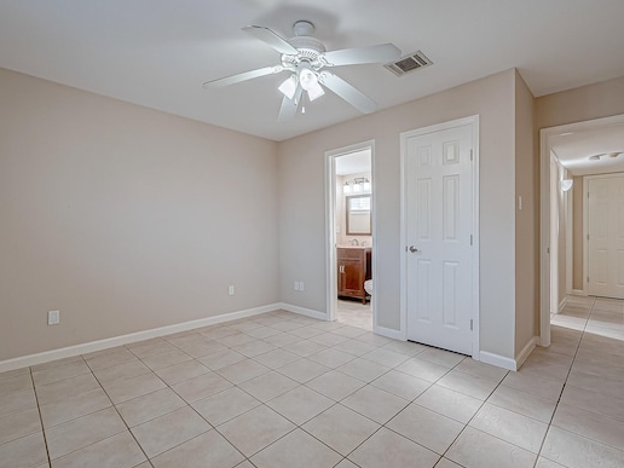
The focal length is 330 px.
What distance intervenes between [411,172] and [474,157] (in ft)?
2.07

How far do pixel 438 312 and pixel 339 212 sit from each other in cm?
382

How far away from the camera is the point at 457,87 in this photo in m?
2.98

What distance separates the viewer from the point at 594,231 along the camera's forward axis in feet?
19.5

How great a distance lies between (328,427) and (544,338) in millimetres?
2595

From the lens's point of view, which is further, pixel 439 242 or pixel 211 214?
pixel 211 214

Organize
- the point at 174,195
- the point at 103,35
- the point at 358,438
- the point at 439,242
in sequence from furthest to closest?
the point at 174,195
the point at 439,242
the point at 103,35
the point at 358,438

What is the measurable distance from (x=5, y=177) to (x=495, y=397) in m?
4.17

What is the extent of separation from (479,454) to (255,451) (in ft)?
3.85

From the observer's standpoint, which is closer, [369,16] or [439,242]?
[369,16]

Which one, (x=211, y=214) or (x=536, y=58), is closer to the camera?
(x=536, y=58)

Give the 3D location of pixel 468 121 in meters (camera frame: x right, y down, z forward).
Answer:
(1.42, -1.02, 2.92)

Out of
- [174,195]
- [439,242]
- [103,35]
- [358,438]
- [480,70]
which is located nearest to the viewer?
[358,438]

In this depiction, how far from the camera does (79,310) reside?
123 inches

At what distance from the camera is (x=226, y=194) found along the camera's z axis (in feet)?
14.2

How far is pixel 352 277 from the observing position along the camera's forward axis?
213 inches

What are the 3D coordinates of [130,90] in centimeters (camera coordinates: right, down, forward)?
(-173, -137, 312)

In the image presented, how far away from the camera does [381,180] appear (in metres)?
3.62

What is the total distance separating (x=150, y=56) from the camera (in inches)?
98.6

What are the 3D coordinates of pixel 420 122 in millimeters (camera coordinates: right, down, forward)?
(1099, -1129, 3278)

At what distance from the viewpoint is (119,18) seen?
2065 millimetres

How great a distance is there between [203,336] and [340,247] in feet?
8.80

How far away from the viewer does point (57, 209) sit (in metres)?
3.01
